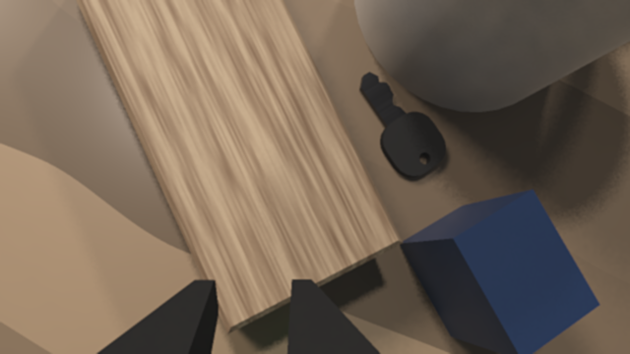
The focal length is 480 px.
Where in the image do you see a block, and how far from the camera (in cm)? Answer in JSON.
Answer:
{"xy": [242, 145], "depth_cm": 12.0}

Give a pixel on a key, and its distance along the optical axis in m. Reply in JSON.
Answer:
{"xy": [403, 131], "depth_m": 0.158}

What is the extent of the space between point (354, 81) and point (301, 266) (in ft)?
0.24

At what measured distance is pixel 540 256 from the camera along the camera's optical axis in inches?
4.75

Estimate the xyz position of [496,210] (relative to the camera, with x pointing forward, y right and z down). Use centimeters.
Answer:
(12.1, 4.6, 0.9)

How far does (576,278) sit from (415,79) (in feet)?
0.25

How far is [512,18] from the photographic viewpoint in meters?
0.11

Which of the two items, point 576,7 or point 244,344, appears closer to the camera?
point 576,7

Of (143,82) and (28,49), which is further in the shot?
(28,49)

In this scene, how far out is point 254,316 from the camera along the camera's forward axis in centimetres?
11.4

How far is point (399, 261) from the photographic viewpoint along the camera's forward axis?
0.503 feet

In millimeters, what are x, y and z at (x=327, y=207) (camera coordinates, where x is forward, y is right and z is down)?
(121, 3, 8)

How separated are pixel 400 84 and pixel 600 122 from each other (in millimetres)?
78

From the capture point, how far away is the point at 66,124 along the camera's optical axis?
142 millimetres

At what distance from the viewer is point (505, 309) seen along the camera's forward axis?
0.383 ft

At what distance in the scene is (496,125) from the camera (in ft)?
0.55

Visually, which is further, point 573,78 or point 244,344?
point 573,78

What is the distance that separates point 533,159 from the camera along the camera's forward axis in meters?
0.17

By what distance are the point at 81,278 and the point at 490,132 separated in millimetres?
139
